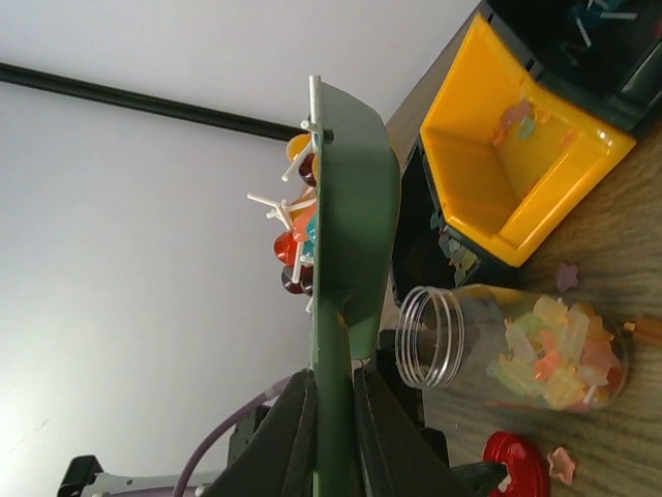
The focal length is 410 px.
**Question:** Give me the width of the jar, please. Use cm.
**Answer:** roughly 7.1 cm

**Question:** What's the distance to the jar from the camera position, in cm?
**Answer:** roughly 23.4 cm

